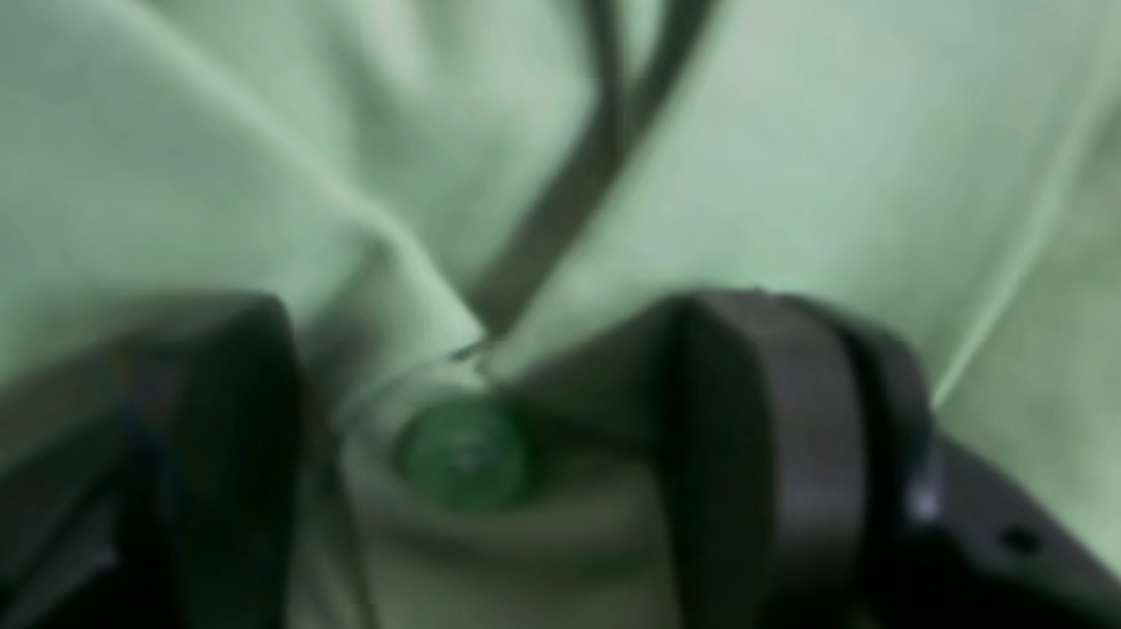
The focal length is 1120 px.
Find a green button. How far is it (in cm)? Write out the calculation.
Location: (467, 440)
Opposite edges: (400, 456), (529, 456)
Span in pixels = 529 − 400 = 129 px
Actual span ≈ 1.3 cm
Depth = focal length × actual span / span in pixels = 1120 × 1.3 / 129 = 11.3 cm
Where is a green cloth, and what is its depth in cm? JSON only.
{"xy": [459, 9], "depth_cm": 11.6}
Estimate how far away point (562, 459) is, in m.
0.113
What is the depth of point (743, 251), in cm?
11.3
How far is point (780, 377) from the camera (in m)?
0.086
